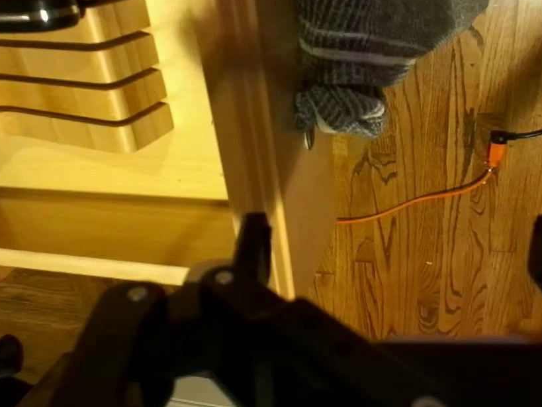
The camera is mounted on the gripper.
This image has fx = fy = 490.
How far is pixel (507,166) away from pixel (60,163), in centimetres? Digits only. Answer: 102.4
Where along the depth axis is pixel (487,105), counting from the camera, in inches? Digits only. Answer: 41.7
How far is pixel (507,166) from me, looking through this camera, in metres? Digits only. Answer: 1.108
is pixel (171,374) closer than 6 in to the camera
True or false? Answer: True.
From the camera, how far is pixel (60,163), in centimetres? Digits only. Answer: 38.1
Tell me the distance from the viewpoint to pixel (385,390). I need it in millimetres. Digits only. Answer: 72
